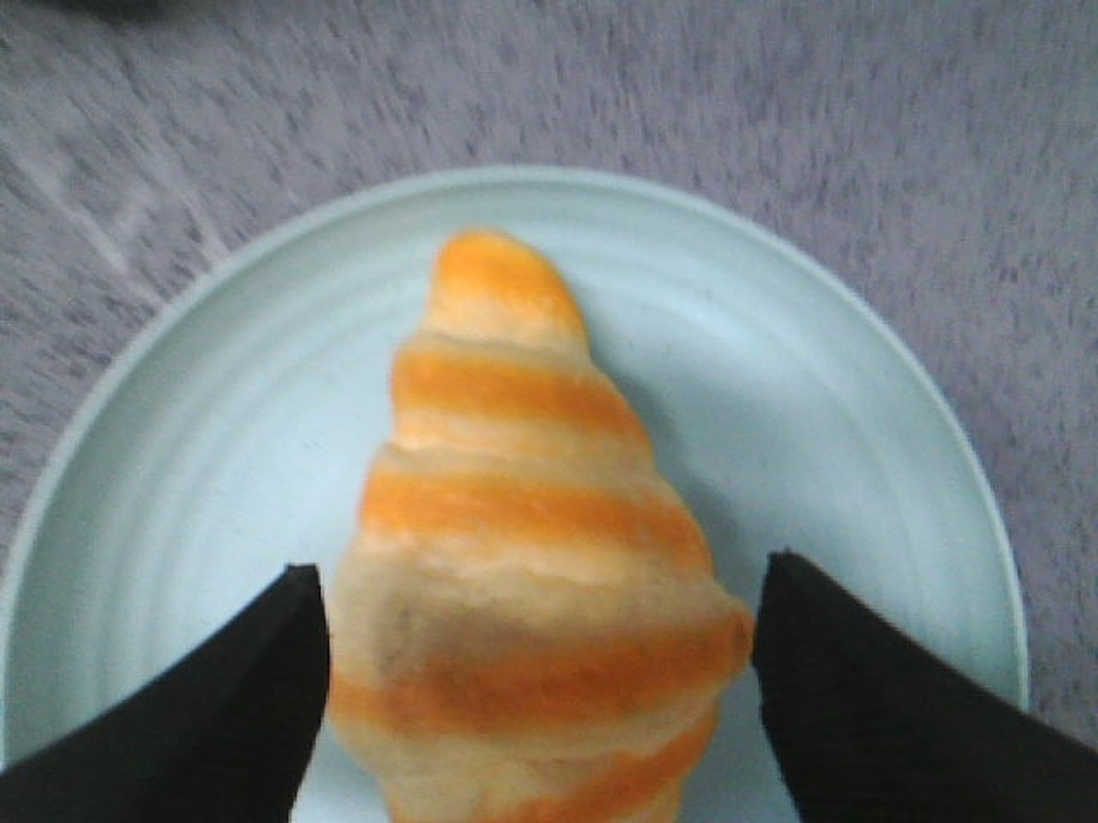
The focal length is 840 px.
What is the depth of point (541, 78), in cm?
22.3
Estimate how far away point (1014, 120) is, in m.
0.242
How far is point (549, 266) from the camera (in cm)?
18.1
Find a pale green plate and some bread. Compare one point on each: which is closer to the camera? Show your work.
Pale green plate: pixel (824, 395), depth ≈ 19.6 cm
Bread: pixel (524, 568), depth ≈ 14.4 cm
Compare the depths: 14.4 < 19.6
Closer to the camera: bread
